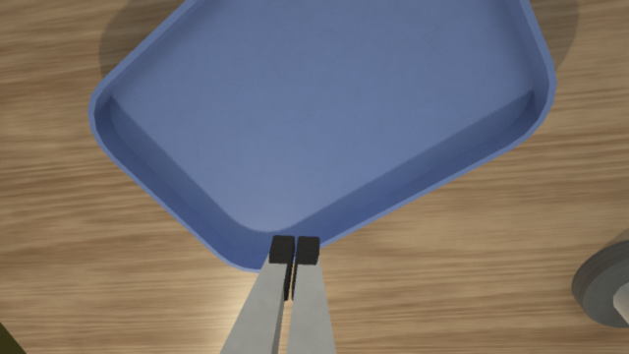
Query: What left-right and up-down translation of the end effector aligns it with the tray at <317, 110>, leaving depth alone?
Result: That's 0.004 meters to the right and 0.007 meters up.
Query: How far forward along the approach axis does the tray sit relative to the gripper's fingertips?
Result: That'd be 0.134 meters.
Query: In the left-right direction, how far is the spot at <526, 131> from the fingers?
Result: It comes to 0.140 meters to the right.
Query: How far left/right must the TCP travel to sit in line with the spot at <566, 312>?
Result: It comes to 0.242 meters to the right.
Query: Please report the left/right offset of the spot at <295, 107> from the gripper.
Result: Looks like 0.012 meters to the left.
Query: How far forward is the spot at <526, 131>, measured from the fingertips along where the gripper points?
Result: 0.115 meters forward.
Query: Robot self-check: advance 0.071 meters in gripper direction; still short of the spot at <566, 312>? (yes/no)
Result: yes
